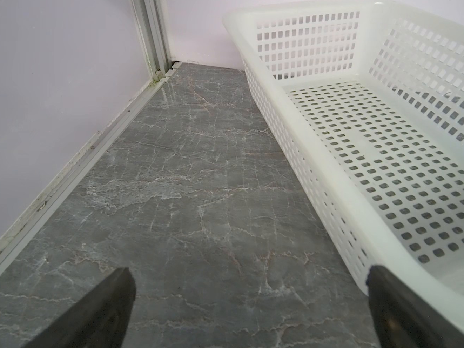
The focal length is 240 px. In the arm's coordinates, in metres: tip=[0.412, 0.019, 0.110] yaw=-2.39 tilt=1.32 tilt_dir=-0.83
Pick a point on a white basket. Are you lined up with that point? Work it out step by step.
White basket: pixel (421, 118)
Where the gripper would land, going straight down: (241, 345)
Offset right in the image ≈ 0.232 m
Offset up in the image ≈ 0.212 m
Image right, in the arm's axes = (cos(yaw), sin(yaw)) = (cos(-2.39), sin(-2.39)) = (-0.731, -0.683)
Image up, in the arm's axes = (-sin(yaw), cos(yaw)) = (0.683, -0.731)
Move = offset right × image right + offset up × image up = 0.232 × (-0.731, -0.683) + 0.212 × (0.683, -0.731) = (-0.025, -0.313) m
Target = tip + move = (0.412, 0.019) + (-0.025, -0.313) = (0.387, -0.294) m
Distance to move = √((-0.025)² + (-0.313)²) = 0.314 m
Lined up (within 0.02 m)? 0.314 ≥ 0.02, so no
